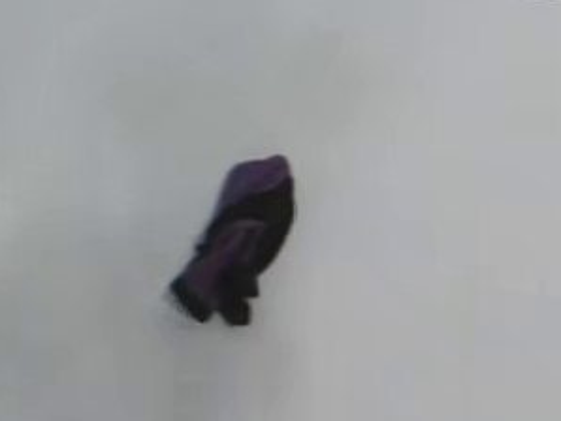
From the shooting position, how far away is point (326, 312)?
61.3 centimetres

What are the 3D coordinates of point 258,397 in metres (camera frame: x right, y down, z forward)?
(-0.013, 0.109, 0.588)

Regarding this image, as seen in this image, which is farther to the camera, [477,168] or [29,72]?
[29,72]

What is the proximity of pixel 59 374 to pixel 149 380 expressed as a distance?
58 millimetres

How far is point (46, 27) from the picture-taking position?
0.797 metres

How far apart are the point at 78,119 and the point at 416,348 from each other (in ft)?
1.030

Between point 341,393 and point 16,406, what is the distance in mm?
197

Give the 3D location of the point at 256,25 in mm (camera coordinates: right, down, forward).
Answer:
(-19, -150, 768)

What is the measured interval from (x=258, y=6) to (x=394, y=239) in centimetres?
25.3

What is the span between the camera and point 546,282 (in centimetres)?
60.4

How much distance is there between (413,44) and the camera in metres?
0.733

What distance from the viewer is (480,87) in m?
0.699

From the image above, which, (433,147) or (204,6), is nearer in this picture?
(433,147)

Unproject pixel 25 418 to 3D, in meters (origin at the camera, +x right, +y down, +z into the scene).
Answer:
(-0.153, 0.123, 0.598)

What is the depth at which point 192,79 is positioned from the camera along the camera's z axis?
743 millimetres

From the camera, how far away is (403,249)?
24.90 inches

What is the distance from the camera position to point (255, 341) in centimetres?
60.9

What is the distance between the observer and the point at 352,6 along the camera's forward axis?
76.7 centimetres

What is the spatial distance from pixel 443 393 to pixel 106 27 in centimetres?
41.0

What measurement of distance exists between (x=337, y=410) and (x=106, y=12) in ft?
1.317
